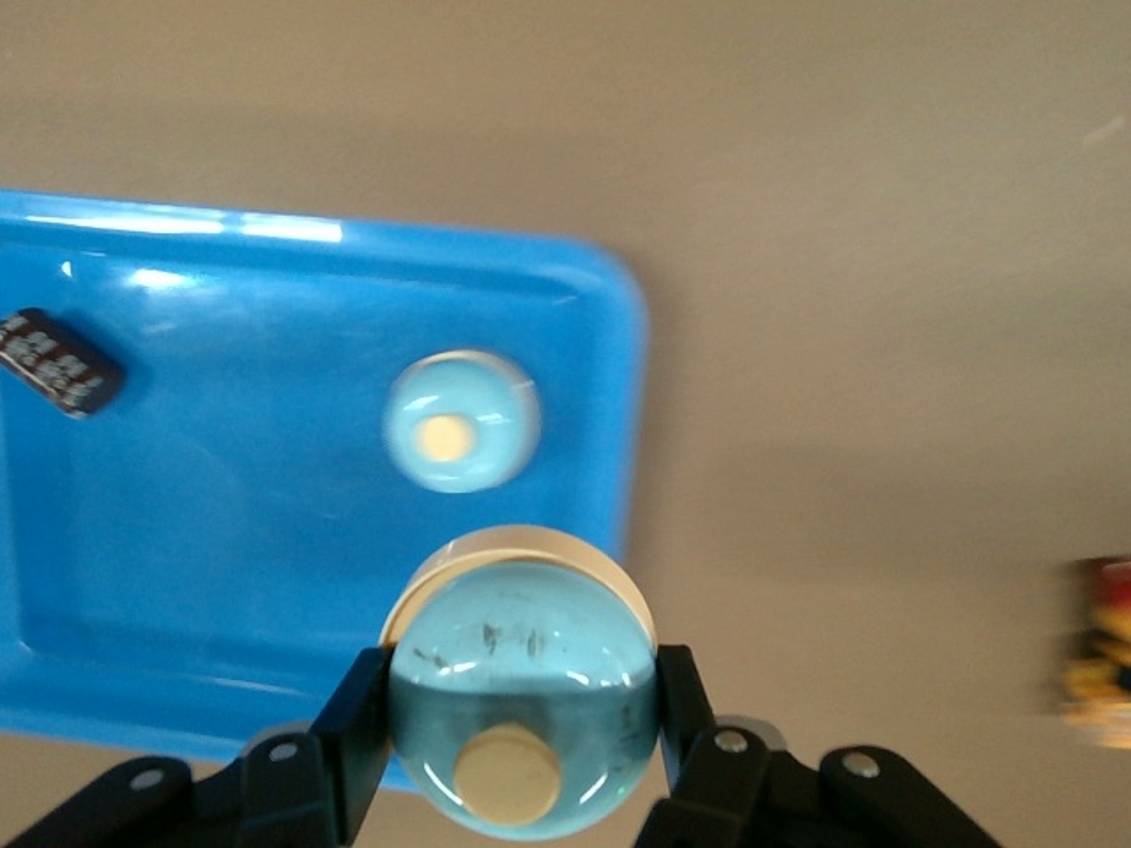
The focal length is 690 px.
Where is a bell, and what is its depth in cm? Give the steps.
Location: (518, 702)
Opposite edges: (389, 701), (656, 701)
Apparent span = 656 − 389 = 267 px
True span ≈ 5.2 cm
Distance from the camera = focal length × true span / apparent span = 690 × 5.2 / 267 = 13.4 cm
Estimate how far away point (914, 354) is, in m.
0.295
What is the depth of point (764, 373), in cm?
30.2
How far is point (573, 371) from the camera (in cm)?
30.7
